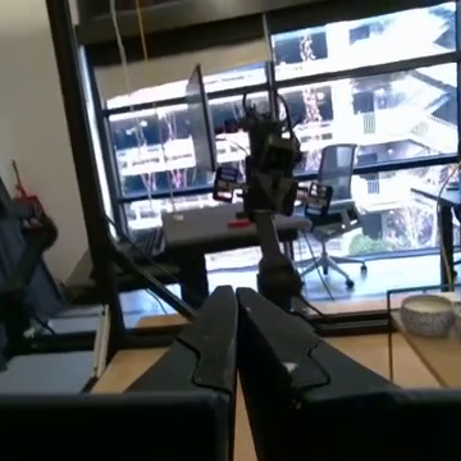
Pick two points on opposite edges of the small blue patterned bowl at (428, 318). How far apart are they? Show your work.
Real size ≈ 5.4 cm
Edges: (427, 295), (427, 336)
Size in the image = 336 − 295 = 41 px
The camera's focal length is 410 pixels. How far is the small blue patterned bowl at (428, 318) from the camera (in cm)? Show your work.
Depth = focal length × real size / size in the image = 410 × 5.4 / 41 = 54.0 cm
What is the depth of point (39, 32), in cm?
377.8
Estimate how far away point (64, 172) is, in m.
4.03
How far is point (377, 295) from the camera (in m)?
3.13
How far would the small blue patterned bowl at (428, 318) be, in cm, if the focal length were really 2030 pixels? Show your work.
Depth = focal length × real size / size in the image = 2030 × 5.4 / 41 = 267.4 cm
